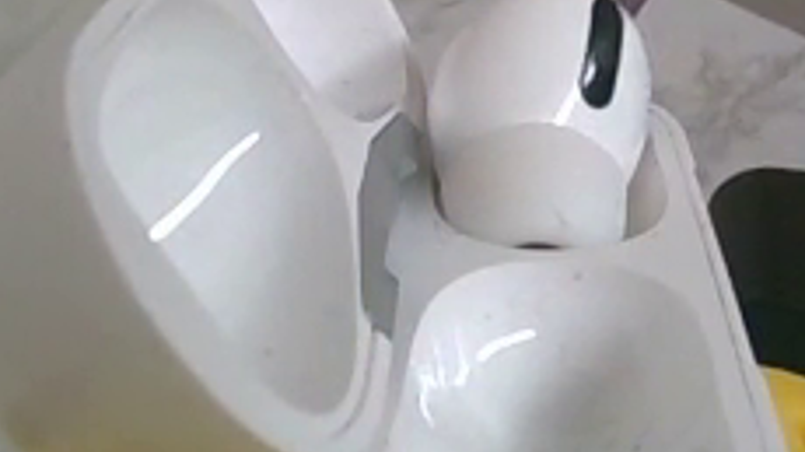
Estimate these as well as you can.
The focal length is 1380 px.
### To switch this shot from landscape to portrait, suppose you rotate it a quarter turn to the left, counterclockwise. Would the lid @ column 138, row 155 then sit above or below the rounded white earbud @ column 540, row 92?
below

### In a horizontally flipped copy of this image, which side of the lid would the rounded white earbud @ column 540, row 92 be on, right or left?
left

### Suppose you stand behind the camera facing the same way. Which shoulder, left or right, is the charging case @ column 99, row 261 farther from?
right

